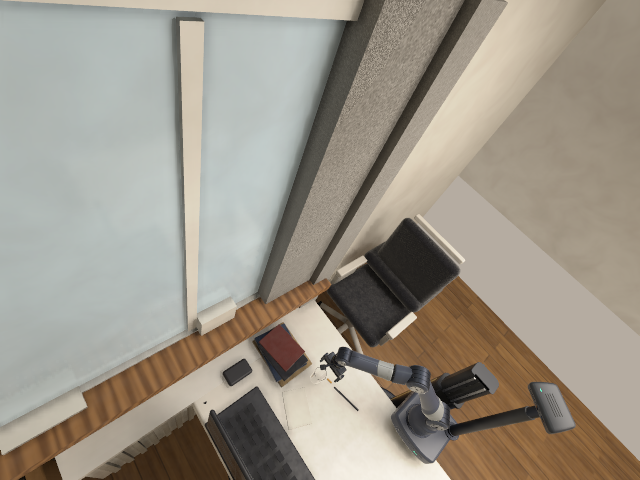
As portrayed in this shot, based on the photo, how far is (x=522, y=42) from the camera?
1.651 meters

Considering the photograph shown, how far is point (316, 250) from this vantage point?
4.970 feet

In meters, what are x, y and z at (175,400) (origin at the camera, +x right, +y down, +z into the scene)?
(-0.702, 0.780, 1.551)

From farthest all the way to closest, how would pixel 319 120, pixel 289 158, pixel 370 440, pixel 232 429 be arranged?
pixel 370 440 → pixel 232 429 → pixel 289 158 → pixel 319 120

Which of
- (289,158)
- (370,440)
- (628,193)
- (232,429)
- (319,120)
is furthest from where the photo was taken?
(628,193)

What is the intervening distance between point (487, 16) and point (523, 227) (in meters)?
4.635

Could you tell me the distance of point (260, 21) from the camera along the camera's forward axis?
58.4 cm

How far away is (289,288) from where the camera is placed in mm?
1710

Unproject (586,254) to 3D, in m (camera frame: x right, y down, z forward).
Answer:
(3.523, 0.192, 4.218)

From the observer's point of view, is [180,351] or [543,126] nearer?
[180,351]

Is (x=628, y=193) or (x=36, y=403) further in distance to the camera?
(x=628, y=193)

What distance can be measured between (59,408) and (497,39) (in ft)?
7.671

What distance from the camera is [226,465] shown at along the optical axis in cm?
145.0

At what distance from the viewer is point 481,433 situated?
269.5 centimetres

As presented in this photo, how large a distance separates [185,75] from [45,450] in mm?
1339

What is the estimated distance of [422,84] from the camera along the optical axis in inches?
36.88

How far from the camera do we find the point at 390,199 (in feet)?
7.453

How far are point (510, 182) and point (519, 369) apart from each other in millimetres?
2643

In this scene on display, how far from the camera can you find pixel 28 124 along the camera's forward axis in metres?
0.480

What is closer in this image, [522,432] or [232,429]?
[232,429]

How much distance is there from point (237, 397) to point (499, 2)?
1.860 metres

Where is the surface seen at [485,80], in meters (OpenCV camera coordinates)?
(0.894, -0.861, 1.723)

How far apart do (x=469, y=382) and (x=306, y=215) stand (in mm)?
1218
